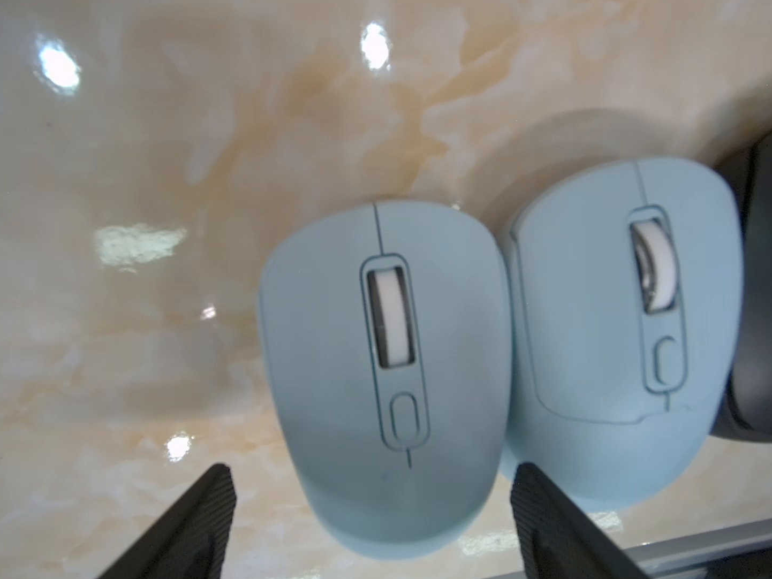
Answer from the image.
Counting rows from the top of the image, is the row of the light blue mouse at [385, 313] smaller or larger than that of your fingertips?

Smaller

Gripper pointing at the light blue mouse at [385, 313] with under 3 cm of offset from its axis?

No

